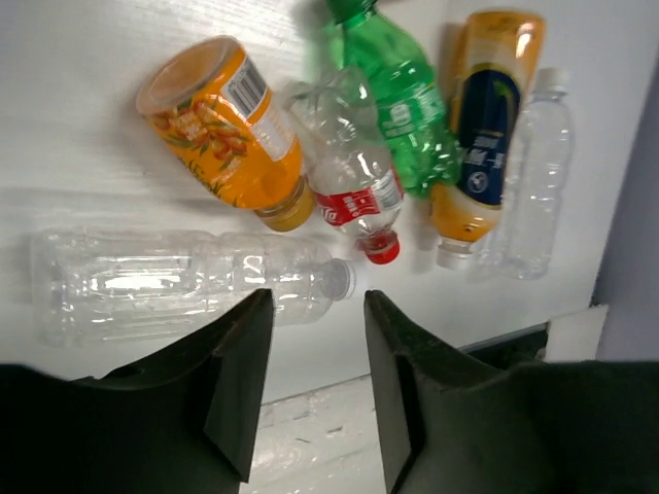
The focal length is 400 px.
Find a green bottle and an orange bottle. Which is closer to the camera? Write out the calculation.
Green bottle: at (422, 143), depth ≈ 28.7 cm
Orange bottle: at (207, 102), depth ≈ 18.6 cm
Depths: 18.6 < 28.7
Answer: orange bottle
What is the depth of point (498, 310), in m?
0.51
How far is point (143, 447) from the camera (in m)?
0.06
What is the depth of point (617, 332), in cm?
67.8
